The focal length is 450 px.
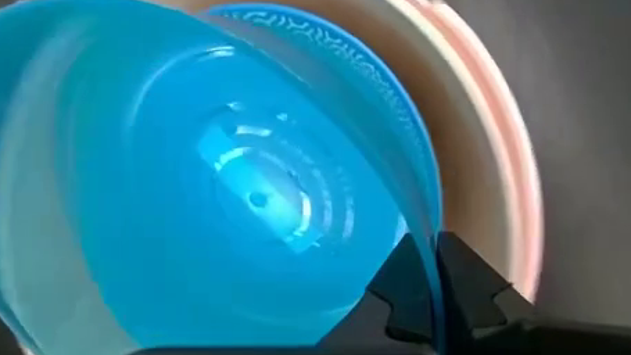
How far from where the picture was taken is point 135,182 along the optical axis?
157 mm

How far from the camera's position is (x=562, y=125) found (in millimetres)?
209

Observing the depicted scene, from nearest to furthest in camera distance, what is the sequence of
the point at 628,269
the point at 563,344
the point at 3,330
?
the point at 563,344, the point at 628,269, the point at 3,330

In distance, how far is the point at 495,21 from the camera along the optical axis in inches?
8.50

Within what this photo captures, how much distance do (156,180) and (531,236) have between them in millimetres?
169

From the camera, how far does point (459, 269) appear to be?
82 mm

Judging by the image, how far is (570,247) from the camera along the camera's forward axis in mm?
209

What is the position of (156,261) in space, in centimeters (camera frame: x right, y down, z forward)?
(-5.5, 2.9, 16.4)

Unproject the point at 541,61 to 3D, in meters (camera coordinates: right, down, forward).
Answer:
(0.112, -0.057, 0.211)

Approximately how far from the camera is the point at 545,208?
21.2 cm

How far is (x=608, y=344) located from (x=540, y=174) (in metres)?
0.196

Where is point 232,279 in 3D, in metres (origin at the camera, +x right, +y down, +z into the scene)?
(-0.029, 0.036, 0.161)

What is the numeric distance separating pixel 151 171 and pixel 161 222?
0.062ft

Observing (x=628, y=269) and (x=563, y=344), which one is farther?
(x=628, y=269)

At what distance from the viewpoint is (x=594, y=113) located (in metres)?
0.205

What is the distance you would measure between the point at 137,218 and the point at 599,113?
20.9 cm

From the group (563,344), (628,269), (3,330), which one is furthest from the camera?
(3,330)

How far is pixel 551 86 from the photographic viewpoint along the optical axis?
0.210 m

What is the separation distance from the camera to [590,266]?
20.7 cm

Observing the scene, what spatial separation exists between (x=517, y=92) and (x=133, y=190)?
0.178 metres
